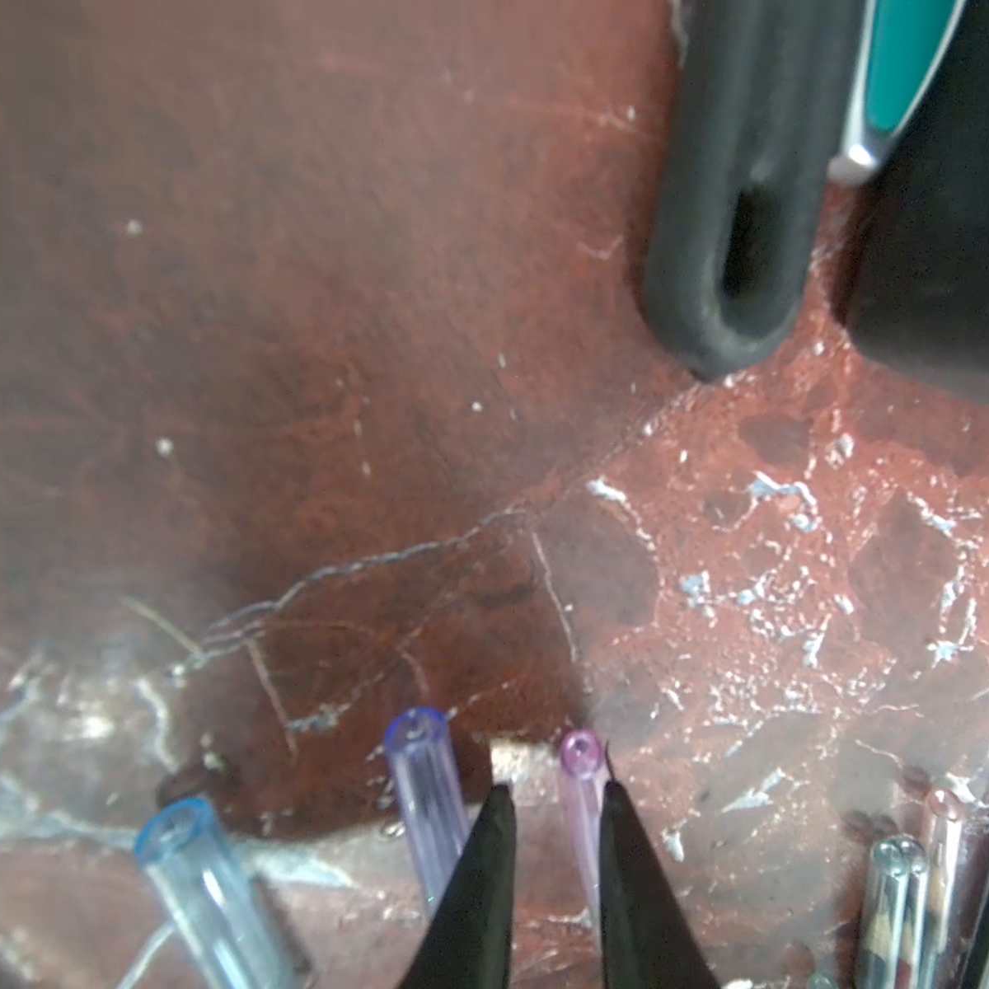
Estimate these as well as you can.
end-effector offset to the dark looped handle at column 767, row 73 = Right by 2.8 cm; up by 10.1 cm; forward by 2.5 cm
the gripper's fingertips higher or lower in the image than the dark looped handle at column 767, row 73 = Lower
